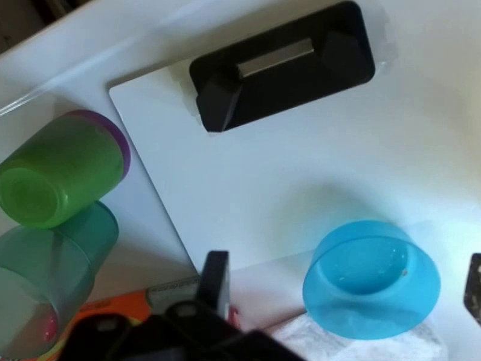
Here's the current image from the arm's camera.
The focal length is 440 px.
In reality, the green cup at (66, 165) is 0.066 m wide.
The length of the green cup at (66, 165) is about 0.117 m.
Ranking the green cup at (66, 165) and the blue bowl at (367, 278) by depth, the farther comes out as the blue bowl.
